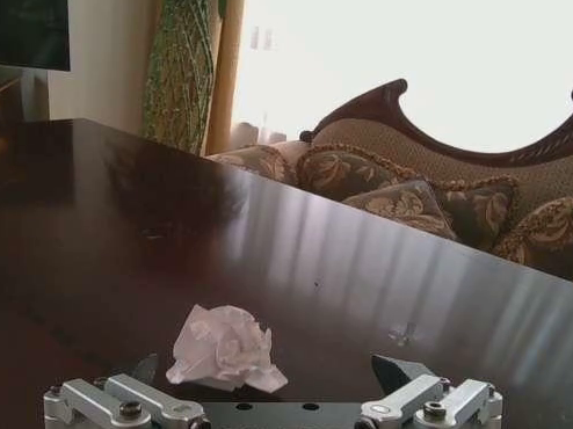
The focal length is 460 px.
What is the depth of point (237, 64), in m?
2.563
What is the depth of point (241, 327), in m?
0.239
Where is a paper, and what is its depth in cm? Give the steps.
Location: (224, 347)
Edge pixels: (225, 390), (234, 306)
Size in pixels = sqrt((234 - 225)**2 + (390 - 306)**2) = 84 px
Physical size ~ 4.4 cm
Depth = focal length * physical size / size in pixels = 460 * 4.4 / 84 = 24.1 cm
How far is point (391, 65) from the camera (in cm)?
213.1
